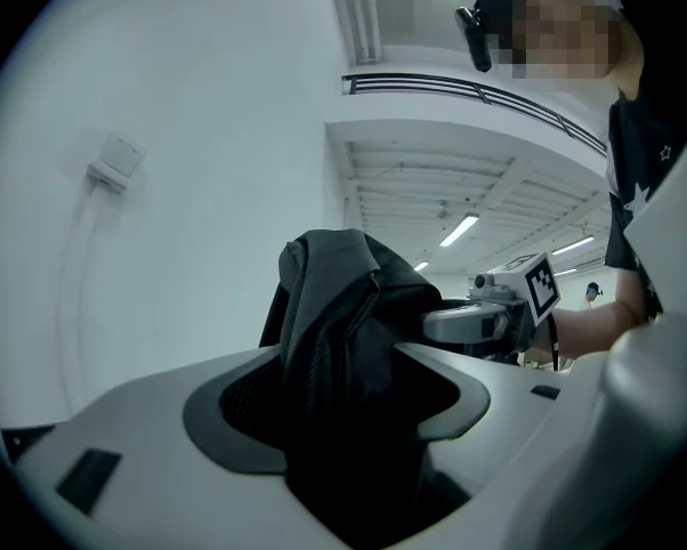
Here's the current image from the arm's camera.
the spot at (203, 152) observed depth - 11.7 in
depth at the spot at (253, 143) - 18.3 in
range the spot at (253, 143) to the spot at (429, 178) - 84.4 in
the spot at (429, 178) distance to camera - 74.0 in
